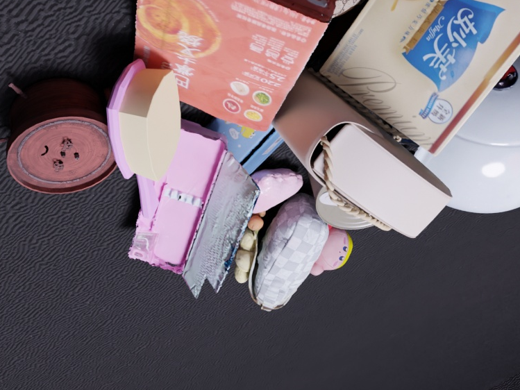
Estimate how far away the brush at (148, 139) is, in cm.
70.2
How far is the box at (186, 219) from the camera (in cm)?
81.1
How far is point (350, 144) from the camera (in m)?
0.66
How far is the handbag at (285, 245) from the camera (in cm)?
97.1
